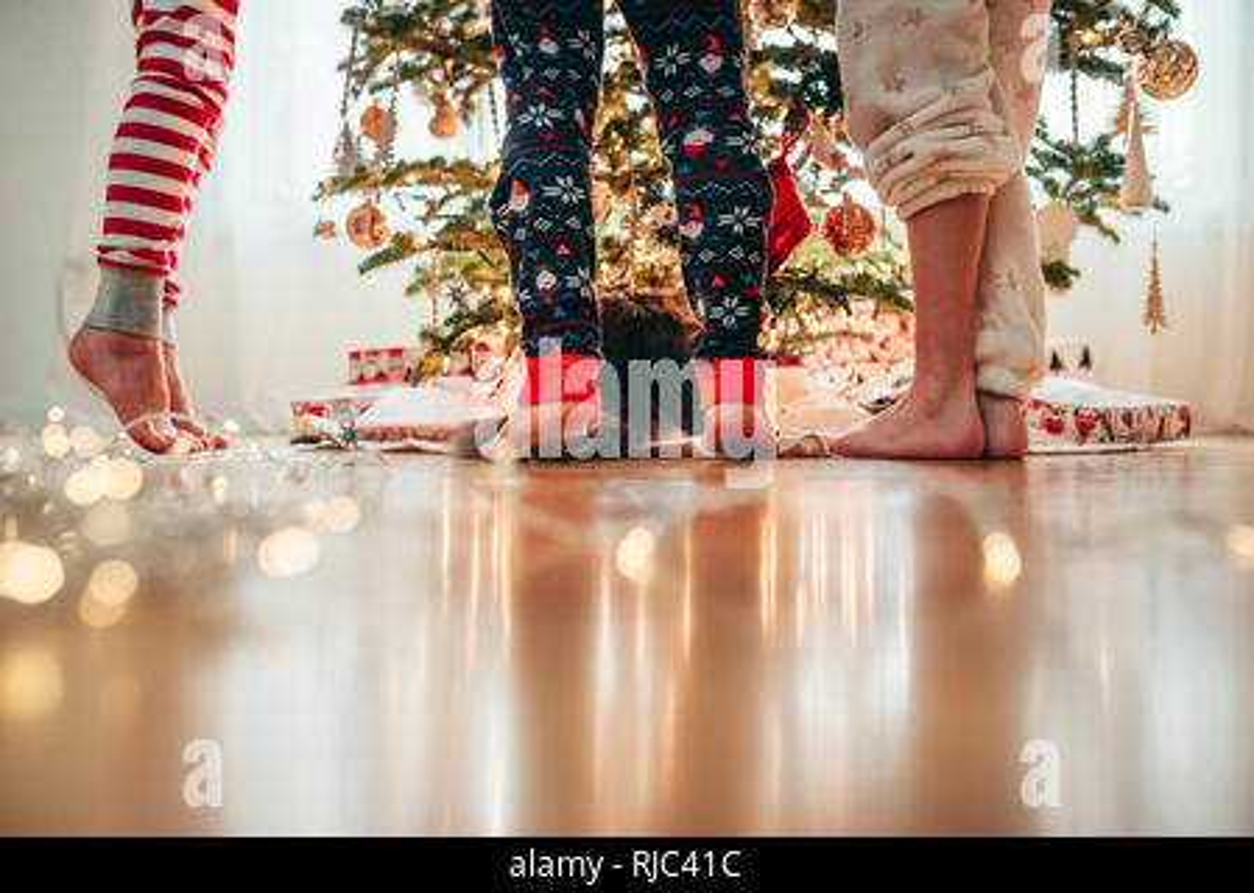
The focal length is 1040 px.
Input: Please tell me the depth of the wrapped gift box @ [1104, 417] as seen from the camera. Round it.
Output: about 5ft
